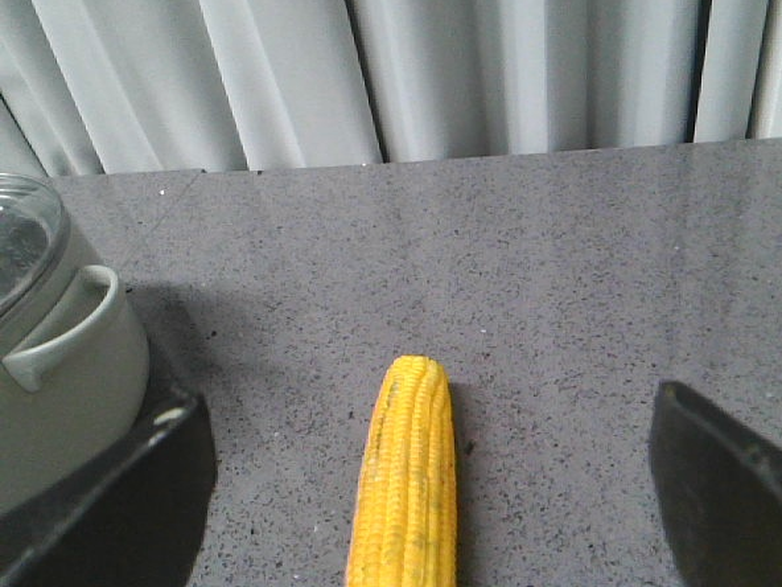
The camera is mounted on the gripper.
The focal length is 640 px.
claw tip to the bright yellow corn cob distance: 8 inches
